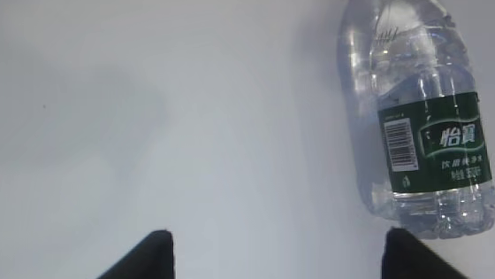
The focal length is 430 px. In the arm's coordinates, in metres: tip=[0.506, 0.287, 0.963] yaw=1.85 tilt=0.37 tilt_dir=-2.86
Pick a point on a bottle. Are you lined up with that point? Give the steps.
Bottle: at (443, 190)
Spot straight below the gripper: (274, 190)
Error right in the image ≈ 0.097 m
Error up in the image ≈ 0.008 m
Image right, in the arm's axes = (cos(yaw), sin(yaw)) = (cos(1.85), sin(1.85)) = (-0.276, 0.961)
Image up, in the arm's axes = (-sin(yaw), cos(yaw)) = (-0.961, -0.276)
Move = error right · image right + error up · image up = 0.097 · (-0.276, 0.961) + 0.008 · (-0.961, -0.276) = (-0.034, 0.091) m
Goal = tip + move = (0.506, 0.287) + (-0.034, 0.091) = (0.472, 0.378) m
Distance to move = √((-0.034)² + 0.091²) = 0.097 m
Lined up (within 0.02 m)? 0.097 ≥ 0.02, so no
